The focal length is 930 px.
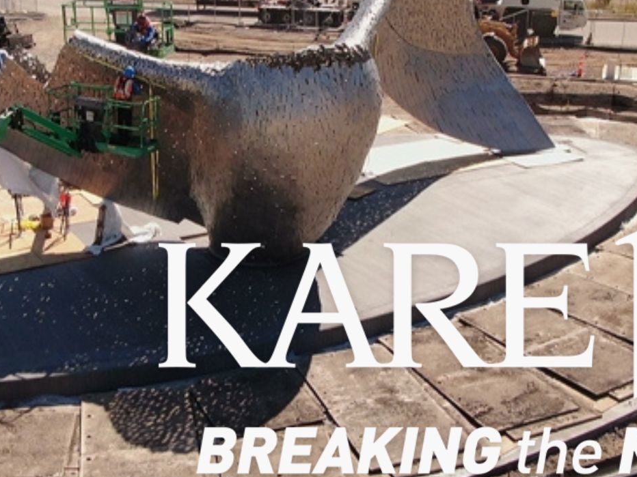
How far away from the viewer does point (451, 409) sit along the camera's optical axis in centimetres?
1342

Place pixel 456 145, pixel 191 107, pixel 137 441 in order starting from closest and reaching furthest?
pixel 137 441 < pixel 191 107 < pixel 456 145

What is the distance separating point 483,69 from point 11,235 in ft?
38.1

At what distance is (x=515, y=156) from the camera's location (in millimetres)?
22671

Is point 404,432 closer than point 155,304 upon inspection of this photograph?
Yes

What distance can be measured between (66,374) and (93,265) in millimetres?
3723

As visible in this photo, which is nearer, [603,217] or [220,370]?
[220,370]

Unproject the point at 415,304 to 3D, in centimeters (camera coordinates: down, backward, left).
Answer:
(111, -1595, -165)

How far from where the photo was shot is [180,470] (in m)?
12.0

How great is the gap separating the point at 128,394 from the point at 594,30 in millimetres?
33584

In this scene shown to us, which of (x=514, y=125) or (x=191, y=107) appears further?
(x=514, y=125)

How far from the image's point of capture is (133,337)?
577 inches

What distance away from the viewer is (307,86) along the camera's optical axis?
14.7 meters

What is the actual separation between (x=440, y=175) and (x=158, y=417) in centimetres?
1073

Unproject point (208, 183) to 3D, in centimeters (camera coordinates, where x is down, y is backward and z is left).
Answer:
(-93, -1566, 187)

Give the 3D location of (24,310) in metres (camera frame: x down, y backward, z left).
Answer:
(1.20, -15.39, 4.92)

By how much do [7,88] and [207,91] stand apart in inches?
173

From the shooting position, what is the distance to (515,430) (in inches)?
509

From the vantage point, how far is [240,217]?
626 inches

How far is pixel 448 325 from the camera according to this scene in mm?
14940

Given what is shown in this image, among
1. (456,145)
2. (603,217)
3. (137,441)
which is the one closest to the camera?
(137,441)

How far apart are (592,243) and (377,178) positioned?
16.7 feet

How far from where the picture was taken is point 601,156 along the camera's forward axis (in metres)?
22.8
